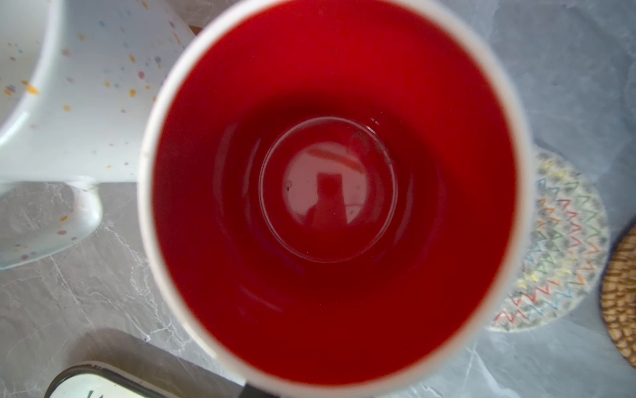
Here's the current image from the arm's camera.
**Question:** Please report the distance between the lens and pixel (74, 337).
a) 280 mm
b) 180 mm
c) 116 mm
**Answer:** b

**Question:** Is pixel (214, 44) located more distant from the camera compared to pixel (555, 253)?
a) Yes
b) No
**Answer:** b

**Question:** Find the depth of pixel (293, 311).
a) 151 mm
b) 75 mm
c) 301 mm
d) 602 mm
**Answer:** b

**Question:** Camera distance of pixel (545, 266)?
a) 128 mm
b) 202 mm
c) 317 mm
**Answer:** a

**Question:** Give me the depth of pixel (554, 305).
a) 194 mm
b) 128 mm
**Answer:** b

